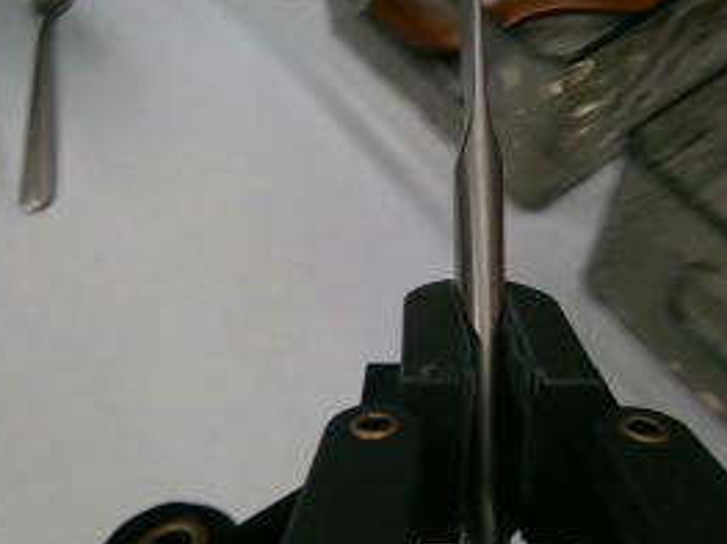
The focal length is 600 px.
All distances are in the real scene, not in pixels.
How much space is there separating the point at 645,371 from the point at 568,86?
9.8cm

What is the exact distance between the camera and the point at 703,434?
0.184 m

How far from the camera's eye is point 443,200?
241mm

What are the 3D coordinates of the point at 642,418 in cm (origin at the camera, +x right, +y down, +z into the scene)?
(3.3, 1.7, 6.7)

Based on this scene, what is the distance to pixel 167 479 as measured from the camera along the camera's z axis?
20.2cm

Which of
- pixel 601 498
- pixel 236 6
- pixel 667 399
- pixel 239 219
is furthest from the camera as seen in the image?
pixel 236 6

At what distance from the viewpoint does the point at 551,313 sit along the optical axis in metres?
0.086

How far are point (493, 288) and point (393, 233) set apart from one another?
0.148m

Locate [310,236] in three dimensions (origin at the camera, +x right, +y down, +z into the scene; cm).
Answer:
(-2.0, -1.4, 24.2)

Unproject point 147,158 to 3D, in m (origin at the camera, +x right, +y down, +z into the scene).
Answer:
(-0.094, -0.050, 0.275)

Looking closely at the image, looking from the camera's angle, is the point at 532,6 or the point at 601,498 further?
the point at 532,6

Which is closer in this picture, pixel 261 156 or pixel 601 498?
pixel 601 498

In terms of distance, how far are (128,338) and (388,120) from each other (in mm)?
139

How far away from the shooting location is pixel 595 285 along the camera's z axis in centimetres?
20.5

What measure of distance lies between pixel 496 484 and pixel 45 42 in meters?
0.339

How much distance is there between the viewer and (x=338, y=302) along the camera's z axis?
22.5 centimetres

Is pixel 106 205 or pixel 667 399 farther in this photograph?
pixel 106 205

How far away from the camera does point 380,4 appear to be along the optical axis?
24.6 cm

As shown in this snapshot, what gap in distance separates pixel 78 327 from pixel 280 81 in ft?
0.460

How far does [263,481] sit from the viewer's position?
7.73 inches

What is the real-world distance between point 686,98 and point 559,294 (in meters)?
0.081

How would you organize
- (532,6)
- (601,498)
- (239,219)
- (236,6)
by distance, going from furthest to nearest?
1. (236,6)
2. (532,6)
3. (239,219)
4. (601,498)

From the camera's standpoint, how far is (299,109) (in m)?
0.278
